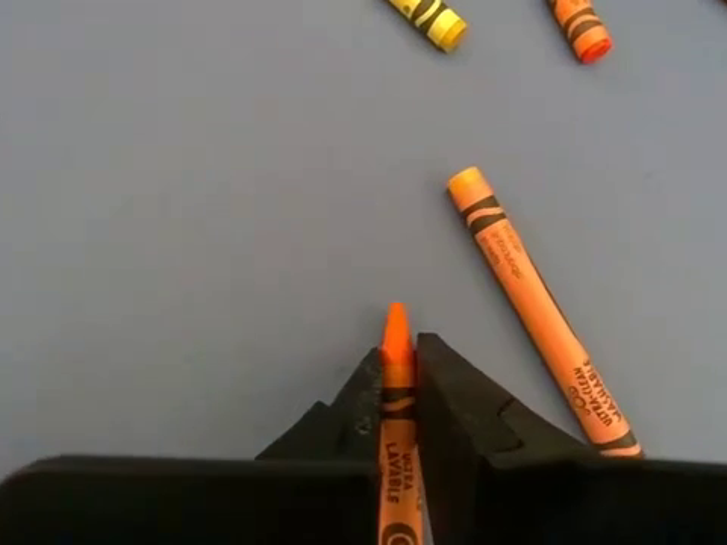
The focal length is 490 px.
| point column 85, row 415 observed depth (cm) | 9.4 |
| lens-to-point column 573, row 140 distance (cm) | 13.6 |
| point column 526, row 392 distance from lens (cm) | 11.5 |
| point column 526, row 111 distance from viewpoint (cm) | 13.5 |
